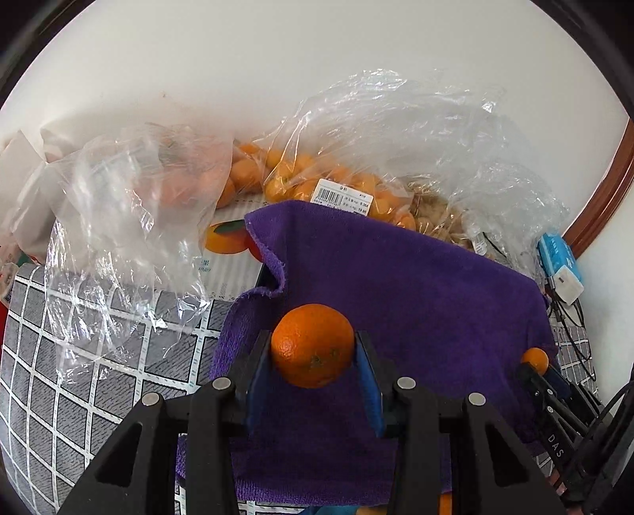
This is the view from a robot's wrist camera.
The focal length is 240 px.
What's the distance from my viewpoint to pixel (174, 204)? 15.4cm
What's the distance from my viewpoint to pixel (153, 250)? 14.9cm
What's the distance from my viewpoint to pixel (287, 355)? 9.8cm
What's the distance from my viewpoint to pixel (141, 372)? 12.6cm
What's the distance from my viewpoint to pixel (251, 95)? 22.4cm
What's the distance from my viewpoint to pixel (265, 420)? 12.5cm
